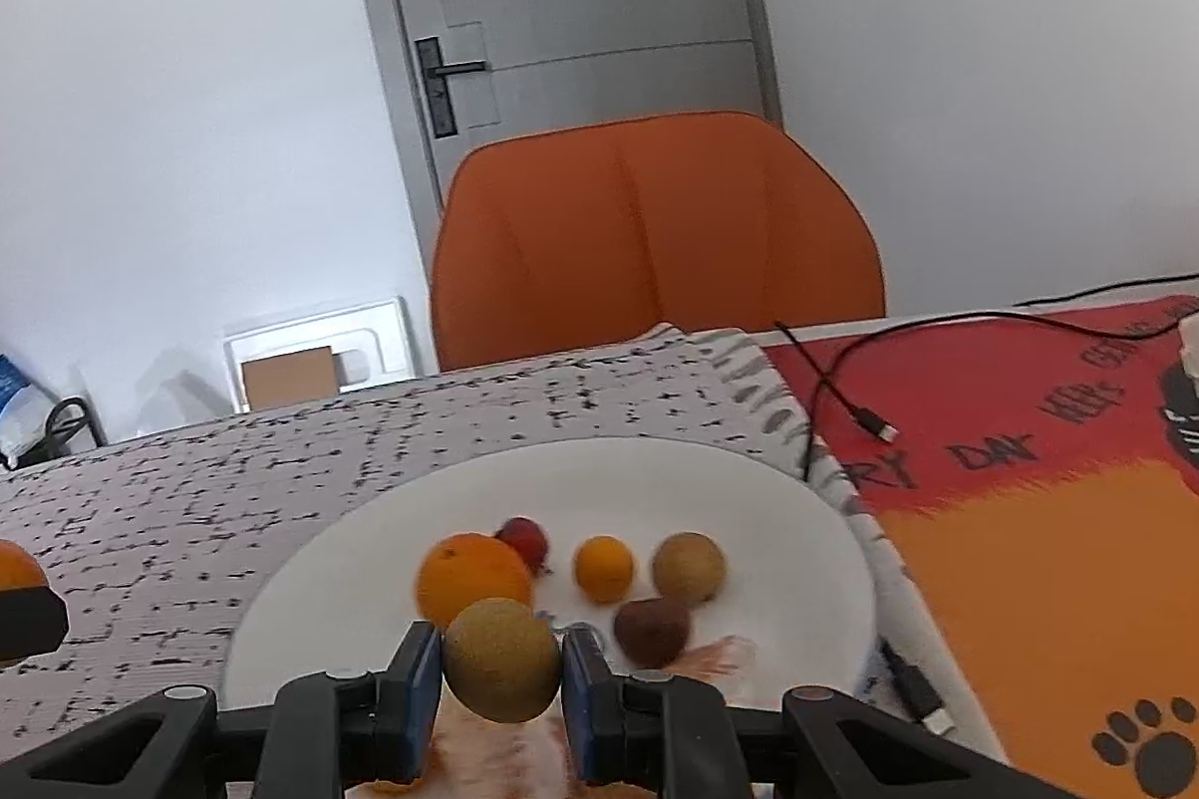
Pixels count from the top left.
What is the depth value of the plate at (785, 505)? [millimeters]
246

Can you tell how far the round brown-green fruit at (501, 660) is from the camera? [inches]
4.9

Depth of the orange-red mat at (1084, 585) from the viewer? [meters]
0.222

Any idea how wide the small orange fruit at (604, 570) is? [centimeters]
2.2

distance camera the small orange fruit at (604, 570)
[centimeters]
26.0

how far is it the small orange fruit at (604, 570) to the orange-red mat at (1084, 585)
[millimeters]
194

